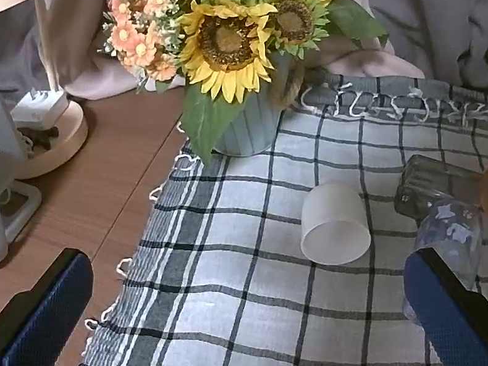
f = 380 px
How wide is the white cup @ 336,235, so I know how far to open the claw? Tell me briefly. The breadth of the white cup @ 336,235 is about 6.2 cm.
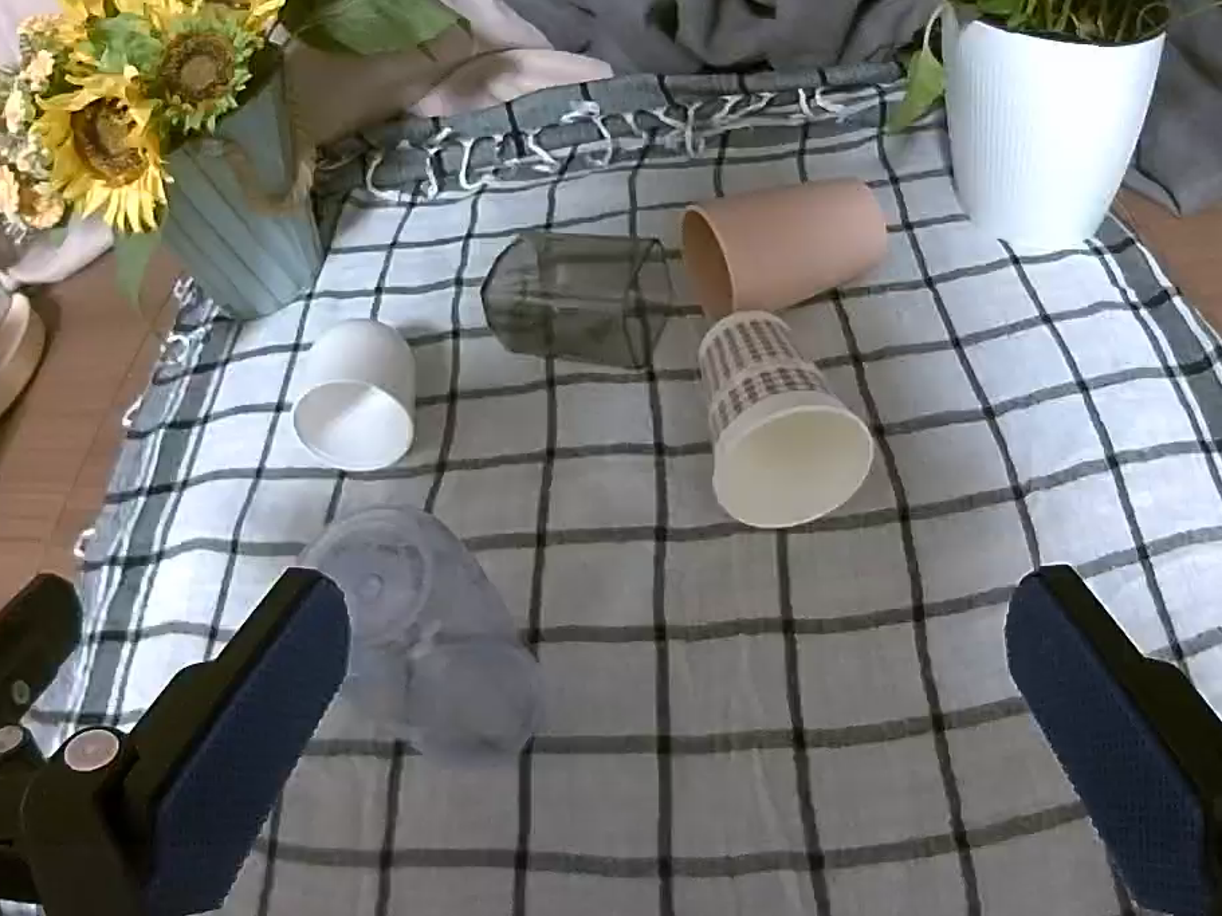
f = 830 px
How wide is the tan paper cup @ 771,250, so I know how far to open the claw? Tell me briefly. The breadth of the tan paper cup @ 771,250 is about 6.6 cm.
